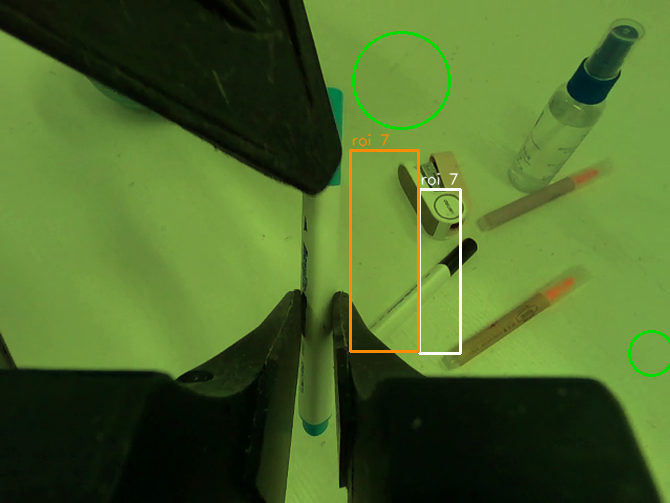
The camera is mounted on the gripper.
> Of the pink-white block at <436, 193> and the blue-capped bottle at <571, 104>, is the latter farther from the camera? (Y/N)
N
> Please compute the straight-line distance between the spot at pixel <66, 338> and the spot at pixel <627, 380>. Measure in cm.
~38.1 centimetres
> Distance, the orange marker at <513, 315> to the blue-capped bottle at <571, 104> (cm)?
~13.5 centimetres
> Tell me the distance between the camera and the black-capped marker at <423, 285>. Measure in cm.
~28.8 centimetres
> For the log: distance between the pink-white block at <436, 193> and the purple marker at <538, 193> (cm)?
~8.5 centimetres
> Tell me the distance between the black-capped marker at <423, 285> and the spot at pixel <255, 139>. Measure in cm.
~22.2 centimetres
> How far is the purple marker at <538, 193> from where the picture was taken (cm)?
~31.0 centimetres
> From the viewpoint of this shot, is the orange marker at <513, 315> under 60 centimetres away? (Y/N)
Y
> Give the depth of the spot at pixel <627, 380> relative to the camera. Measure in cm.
~26.1 centimetres
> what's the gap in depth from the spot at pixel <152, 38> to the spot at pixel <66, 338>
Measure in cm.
~21.7 centimetres
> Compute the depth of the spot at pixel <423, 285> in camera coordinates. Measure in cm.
~28.8 centimetres
